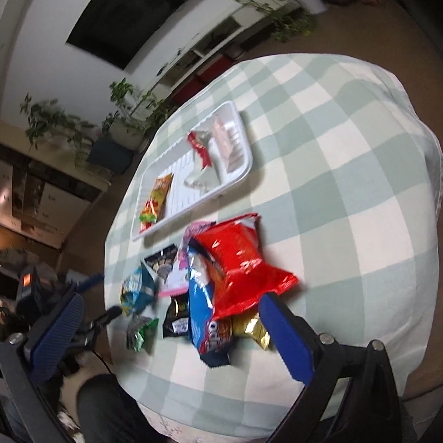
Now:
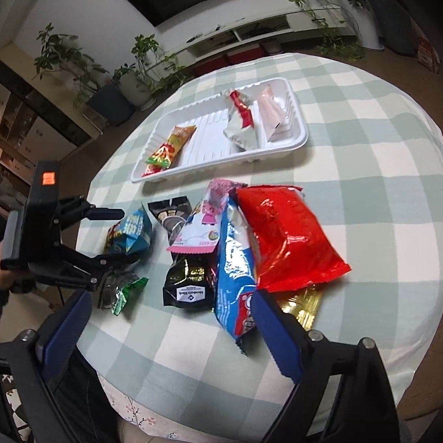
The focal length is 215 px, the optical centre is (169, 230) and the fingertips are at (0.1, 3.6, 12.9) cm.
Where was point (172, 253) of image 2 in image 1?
[166, 296]
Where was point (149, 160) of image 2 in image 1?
[140, 217]
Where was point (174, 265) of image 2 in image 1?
[170, 304]
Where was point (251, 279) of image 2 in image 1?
[211, 309]
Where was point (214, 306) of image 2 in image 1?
[191, 334]
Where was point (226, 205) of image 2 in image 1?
[189, 253]
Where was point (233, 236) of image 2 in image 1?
[195, 278]
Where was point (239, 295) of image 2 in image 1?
[205, 322]
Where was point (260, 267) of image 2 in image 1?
[215, 299]
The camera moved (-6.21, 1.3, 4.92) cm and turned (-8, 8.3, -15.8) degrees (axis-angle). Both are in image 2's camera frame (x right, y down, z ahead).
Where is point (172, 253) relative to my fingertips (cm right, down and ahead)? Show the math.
Match in image 1: (166, 296)
Lens distortion: small
Corrected for the turn = (166, 296) rotated by (8, -8.3, 15.8) degrees = (122, 258)
Disparity in x = 122 − 172 = -50 px
Pixels from centre = 122 − 169 = -47 px
Depth = (focal length × move right − pixels from centre × move ahead) ÷ disparity = (215 × (-6.21) − (-47) × 4.92) ÷ (-50) = (-1335.15 − (-231.24)) ÷ (-50) = -1103.91 ÷ (-50) = 22.1 cm
Right of the camera = (x − centre x) × depth ÷ focal length = (172 − 169) × 22.1 ÷ 215 = 0.3 cm
Down from the camera = (y − centre y) × depth ÷ focal length = (253 − 230) × 22.1 ÷ 215 = 2.4 cm
From the fingertips = (right, down, depth) − fingertips = (0.3, 2.4, 22.1) − (0.1, 3.6, 12.9) = (0.2, -1.2, 9.2) cm
Would closing now pinch that exact spot? no
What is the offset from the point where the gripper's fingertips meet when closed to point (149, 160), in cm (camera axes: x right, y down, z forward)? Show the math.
Match in image 1: (140, 217)
Lens distortion: small
Corrected for the turn = (140, 217) rotated by (8, -8.3, 15.8) degrees = (116, 174)
Disparity in x = 116 − 149 = -33 px
Pixels from centre = 116 − 169 = -53 px
Depth = (focal length × move right − pixels from centre × move ahead) ÷ disparity = (215 × (-6.21) − (-53) × 4.92) ÷ (-33) = (-1335.15 − (-260.76)) ÷ (-33) = -1074.39 ÷ (-33) = 32.6 cm
Right of the camera ≈ -3.2 cm
Down from the camera ≈ -11.2 cm
From the fingertips = (right, down, depth) − fingertips = (-3.2, -11.2, 32.6) − (0.1, 3.6, 12.9) = (-3.3, -14.8, 19.7) cm
Would closing now pinch that exact spot? no
